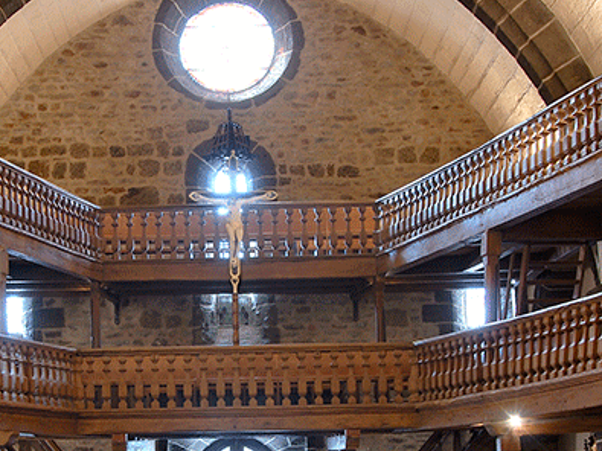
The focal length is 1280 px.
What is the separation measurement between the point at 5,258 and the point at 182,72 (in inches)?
242

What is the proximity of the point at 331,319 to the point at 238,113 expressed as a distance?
3494 millimetres

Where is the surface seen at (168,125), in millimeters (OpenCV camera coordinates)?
(-2054, -1539, 19869)

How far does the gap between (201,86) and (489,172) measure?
6196 mm

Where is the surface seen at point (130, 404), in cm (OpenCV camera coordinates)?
(-208, 218, 1545)

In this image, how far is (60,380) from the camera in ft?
49.3

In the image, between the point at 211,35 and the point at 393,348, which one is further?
the point at 211,35

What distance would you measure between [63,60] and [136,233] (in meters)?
3.84

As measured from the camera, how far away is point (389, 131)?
20019 millimetres

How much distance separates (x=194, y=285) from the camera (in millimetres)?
18606

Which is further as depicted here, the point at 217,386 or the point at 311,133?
the point at 311,133

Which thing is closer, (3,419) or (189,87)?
(3,419)

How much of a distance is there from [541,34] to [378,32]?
4570 mm

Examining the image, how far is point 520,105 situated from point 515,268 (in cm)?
232

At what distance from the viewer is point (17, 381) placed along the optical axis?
14128 millimetres

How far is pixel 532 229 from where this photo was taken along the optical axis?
1528 centimetres

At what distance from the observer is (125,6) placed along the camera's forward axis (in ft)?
66.0

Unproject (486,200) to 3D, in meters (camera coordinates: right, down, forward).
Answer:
(2.16, -0.28, 15.27)

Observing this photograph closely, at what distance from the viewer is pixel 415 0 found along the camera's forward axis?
18834mm

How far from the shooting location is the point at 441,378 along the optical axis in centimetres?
1518

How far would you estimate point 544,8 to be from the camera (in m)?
16.1
